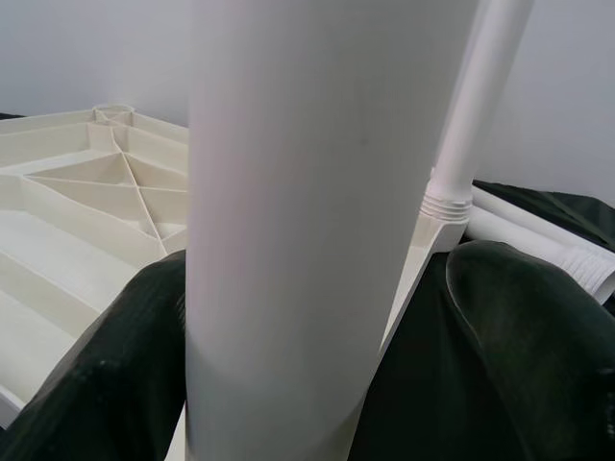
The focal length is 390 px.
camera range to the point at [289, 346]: 2.3in
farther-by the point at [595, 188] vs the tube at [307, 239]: 13.7in
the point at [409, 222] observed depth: 2.4in
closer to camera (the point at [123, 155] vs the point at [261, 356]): The point at [261, 356]
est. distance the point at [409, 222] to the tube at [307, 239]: 0.7in
